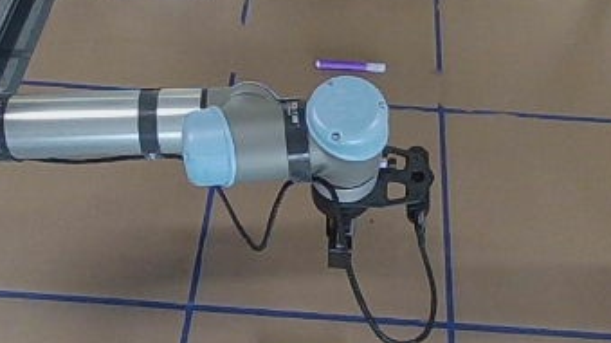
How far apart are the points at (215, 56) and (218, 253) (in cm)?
41.8
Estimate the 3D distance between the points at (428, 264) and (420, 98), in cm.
33.3
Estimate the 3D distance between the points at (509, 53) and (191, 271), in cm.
73.9
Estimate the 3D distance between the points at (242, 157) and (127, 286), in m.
0.541
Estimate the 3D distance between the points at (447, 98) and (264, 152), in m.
0.715
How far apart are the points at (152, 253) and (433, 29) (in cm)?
70.1
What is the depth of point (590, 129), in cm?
122.0
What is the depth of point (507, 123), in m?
1.227
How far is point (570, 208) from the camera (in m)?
1.124
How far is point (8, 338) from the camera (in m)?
1.000
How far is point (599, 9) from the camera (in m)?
1.393
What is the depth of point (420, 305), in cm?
102.7
